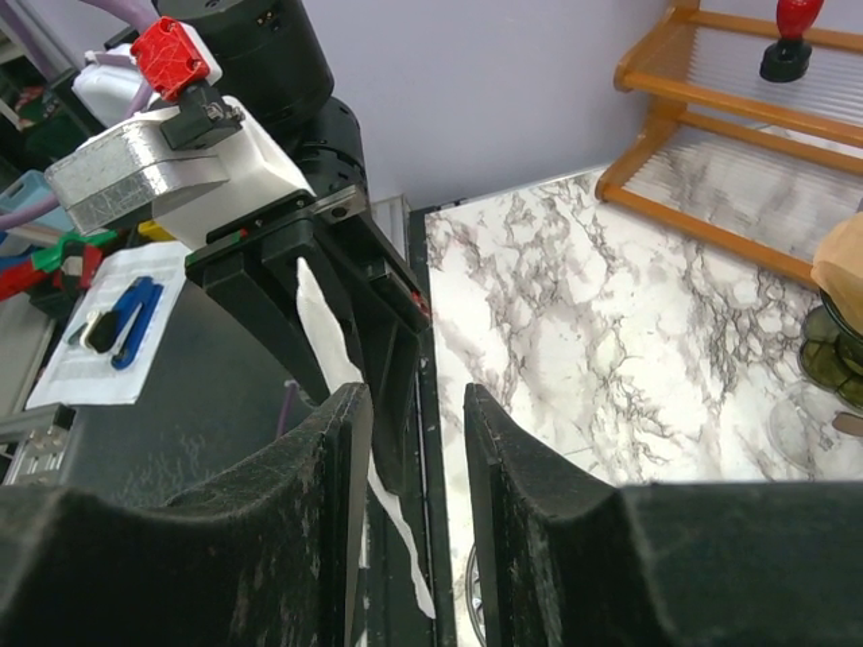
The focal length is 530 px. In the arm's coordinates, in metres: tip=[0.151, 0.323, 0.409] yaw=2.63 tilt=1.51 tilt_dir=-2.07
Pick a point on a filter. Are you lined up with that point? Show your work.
Filter: pixel (326, 339)
Where the gripper would land if lowered vertically: (542, 610)
Offset right in the image ≈ -0.046 m
Offset up in the image ≈ 0.050 m
Image right, in the arm's axes = (cos(yaw), sin(yaw)) = (cos(2.63), sin(2.63)) = (-0.872, 0.490)
Image up, in the arm's axes = (-sin(yaw), cos(yaw)) = (-0.490, -0.872)
Move = offset right × image right + offset up × image up = -0.046 × (-0.872, 0.490) + 0.050 × (-0.490, -0.872) = (0.016, -0.066) m
New position = tip + move = (0.151, 0.323) + (0.016, -0.066) = (0.167, 0.257) m
Distance to move = √(0.016² + (-0.066)²) = 0.068 m
Lined up (within 0.02 m)? 0.068 ≥ 0.02, so no
